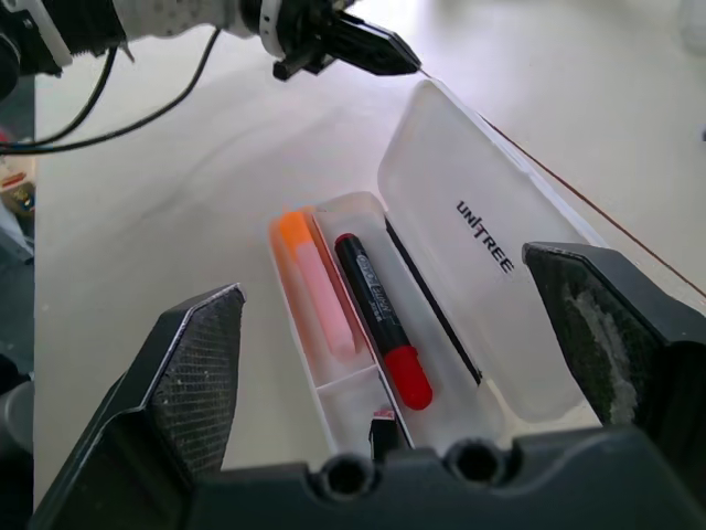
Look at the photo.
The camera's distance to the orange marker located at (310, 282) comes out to 26.4 centimeters.
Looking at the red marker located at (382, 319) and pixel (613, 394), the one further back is the red marker located at (382, 319).
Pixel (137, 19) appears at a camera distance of 27.7 centimeters.
